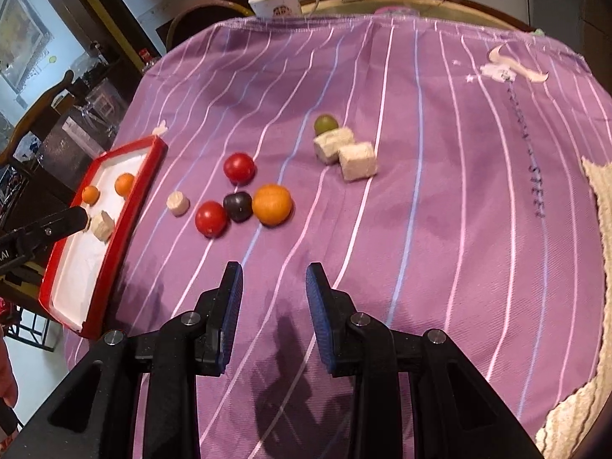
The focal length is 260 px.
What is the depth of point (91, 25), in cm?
99.9
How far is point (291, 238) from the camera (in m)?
0.21
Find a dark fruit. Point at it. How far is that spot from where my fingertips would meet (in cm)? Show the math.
Where the fingertips would meet: pixel (274, 273), depth: about 12.9 cm
Dark fruit: pixel (237, 205), depth: about 23.3 cm
Forward = object depth - fingertip depth = 23.3 - 12.9 = 10.4 cm
Right of the fingertips: about -3.2 cm
Down from the fingertips: about -3.4 cm
Distance = sqrt(forward^2 + right^2 + down^2) = sqrt(10.4^2 + (-3.2)^2 + (-3.4)^2) = 11.4 cm
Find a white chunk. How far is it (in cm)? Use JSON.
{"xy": [358, 157], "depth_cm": 20.4}
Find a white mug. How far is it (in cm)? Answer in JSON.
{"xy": [279, 1], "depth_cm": 38.7}
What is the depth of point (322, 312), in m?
0.08
